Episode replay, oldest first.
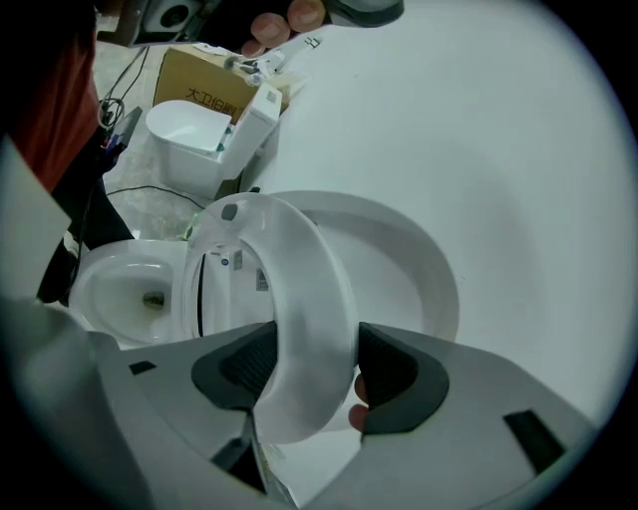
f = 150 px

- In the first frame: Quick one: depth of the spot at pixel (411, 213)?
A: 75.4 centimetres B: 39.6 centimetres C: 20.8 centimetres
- C
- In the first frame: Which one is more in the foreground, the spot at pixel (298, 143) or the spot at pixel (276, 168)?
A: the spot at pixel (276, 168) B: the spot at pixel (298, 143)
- B
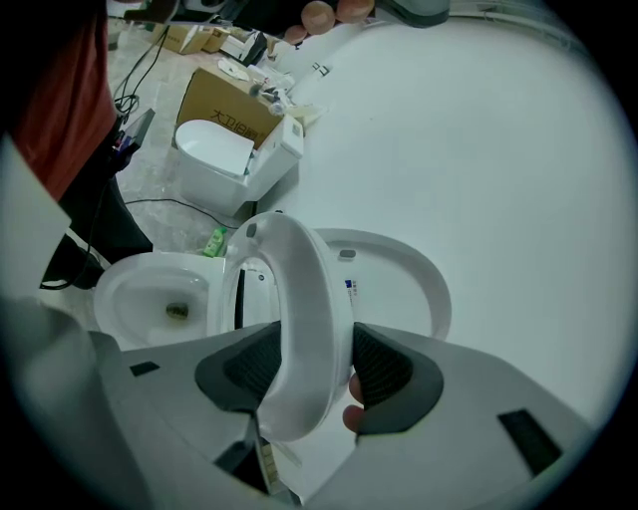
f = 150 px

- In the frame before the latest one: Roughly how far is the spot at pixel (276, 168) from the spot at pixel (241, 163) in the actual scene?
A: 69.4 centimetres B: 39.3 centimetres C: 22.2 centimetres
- C
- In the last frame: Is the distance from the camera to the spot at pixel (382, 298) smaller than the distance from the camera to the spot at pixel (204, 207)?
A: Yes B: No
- A
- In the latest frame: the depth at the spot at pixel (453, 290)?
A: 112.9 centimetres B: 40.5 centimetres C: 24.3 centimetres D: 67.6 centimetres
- C
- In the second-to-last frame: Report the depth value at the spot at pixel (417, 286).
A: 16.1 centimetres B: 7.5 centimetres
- A
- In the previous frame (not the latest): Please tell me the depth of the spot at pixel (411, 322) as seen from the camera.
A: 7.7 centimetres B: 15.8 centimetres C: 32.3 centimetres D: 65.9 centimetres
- B
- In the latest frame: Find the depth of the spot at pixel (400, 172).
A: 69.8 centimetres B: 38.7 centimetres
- B
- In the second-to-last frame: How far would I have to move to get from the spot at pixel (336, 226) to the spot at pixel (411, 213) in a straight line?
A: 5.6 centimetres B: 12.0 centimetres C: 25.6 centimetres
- B
